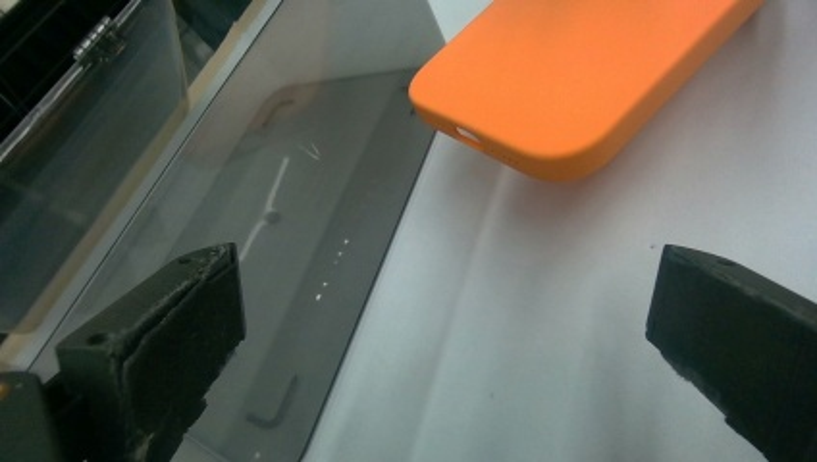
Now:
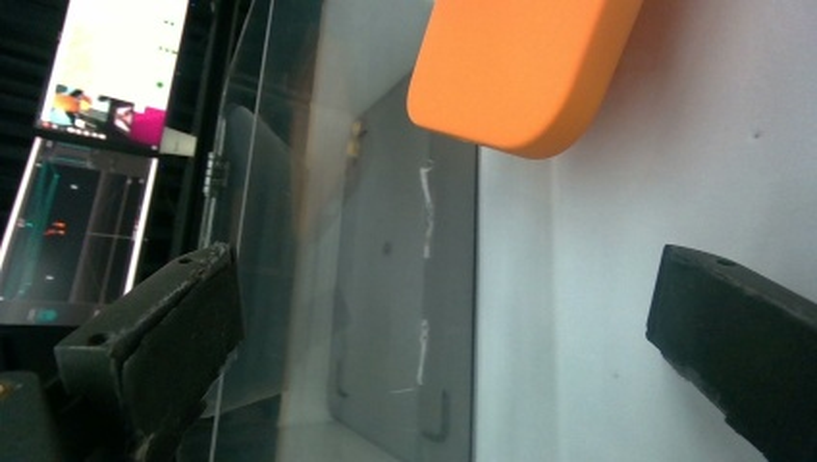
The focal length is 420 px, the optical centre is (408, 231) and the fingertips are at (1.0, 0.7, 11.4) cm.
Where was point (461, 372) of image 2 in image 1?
[326, 361]
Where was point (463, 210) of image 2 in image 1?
[385, 212]
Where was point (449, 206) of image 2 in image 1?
[370, 204]
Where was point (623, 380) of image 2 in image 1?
[497, 400]
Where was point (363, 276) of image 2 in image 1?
[227, 236]
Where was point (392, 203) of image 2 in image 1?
[299, 178]
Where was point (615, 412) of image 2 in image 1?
[482, 427]
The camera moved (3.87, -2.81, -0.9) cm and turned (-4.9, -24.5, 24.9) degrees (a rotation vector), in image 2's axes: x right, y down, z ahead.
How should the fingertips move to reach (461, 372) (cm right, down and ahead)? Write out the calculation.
Match in image 1: (326, 361)
Lens distortion: small
Without the rotation = (326, 361) rotated by (4.9, 24.5, -24.9) degrees = (559, 310)
Disparity in x = 559 − 461 = 98 px
Pixels from centre = 559 − 408 = 151 px
Depth = (focal length × move right − pixels from centre × move ahead) ÷ disparity = (420 × 3.87 − 151 × (-0.9)) ÷ 98 = (1625.4 − (-135.9)) ÷ 98 = 1761.3 ÷ 98 = 18.0 cm
Right of the camera = (x − centre x) × depth ÷ focal length = (461 − 408) × 18.0 ÷ 420 = 2.3 cm
Down from the camera = (y − centre y) × depth ÷ focal length = (372 − 231) × 18.0 ÷ 420 = 6.0 cm
From the fingertips = (right, down, depth) − fingertips = (2.3, 6.0, 18.0) − (1.0, 0.7, 11.4) = (1.3, 5.3, 6.6) cm
Would the fingertips close on that exact spot? no
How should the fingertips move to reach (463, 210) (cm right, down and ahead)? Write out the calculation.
Match in image 1: (385, 212)
Lens distortion: small
Without the rotation = (385, 212) rotated by (4.9, 24.5, -24.9) degrees = (552, 145)
Disparity in x = 552 − 463 = 89 px
Pixels from centre = 552 − 408 = 144 px
Depth = (focal length × move right − pixels from centre × move ahead) ÷ disparity = (420 × 3.87 − 144 × (-0.9)) ÷ 89 = (1625.4 − (-129.6)) ÷ 89 = 1755 ÷ 89 = 19.7 cm
Right of the camera = (x − centre x) × depth ÷ focal length = (463 − 408) × 19.7 ÷ 420 = 2.6 cm
Down from the camera = (y − centre y) × depth ÷ focal length = (210 − 231) × 19.7 ÷ 420 = -1.0 cm
From the fingertips = (right, down, depth) − fingertips = (2.6, -1.0, 19.7) − (1.0, 0.7, 11.4) = (1.6, -1.7, 8.3) cm
Would the fingertips close on that exact spot? no
